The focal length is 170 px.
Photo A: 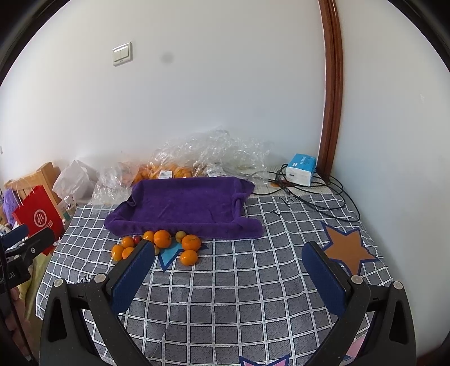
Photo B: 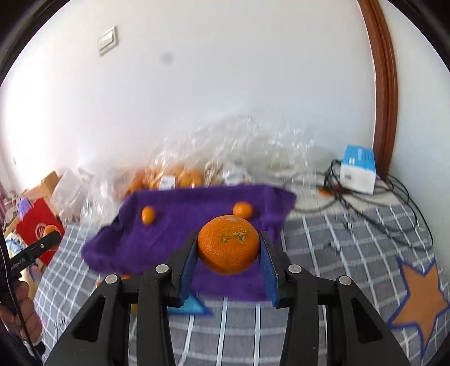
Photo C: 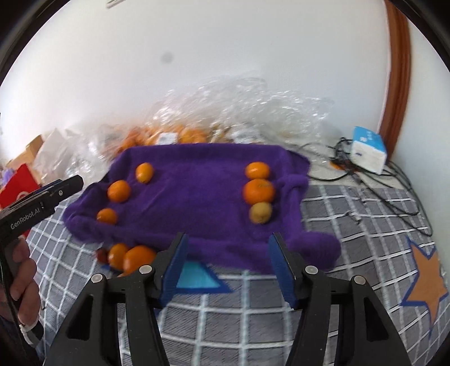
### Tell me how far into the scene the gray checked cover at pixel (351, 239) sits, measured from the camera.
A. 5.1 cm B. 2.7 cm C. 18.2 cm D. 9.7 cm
C. 18.2 cm

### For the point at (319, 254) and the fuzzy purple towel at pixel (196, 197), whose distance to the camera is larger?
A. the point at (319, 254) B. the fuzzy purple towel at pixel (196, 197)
B. the fuzzy purple towel at pixel (196, 197)

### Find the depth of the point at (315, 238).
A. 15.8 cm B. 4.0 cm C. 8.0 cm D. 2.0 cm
A. 15.8 cm

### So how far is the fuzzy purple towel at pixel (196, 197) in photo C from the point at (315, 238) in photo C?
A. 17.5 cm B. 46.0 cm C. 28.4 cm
A. 17.5 cm

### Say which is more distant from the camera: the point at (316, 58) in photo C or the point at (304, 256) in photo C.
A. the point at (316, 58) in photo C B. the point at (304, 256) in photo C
A. the point at (316, 58) in photo C

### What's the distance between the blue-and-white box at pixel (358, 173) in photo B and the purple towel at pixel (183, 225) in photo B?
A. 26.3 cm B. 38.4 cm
B. 38.4 cm

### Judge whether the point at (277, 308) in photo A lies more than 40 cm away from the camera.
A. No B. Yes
A. No

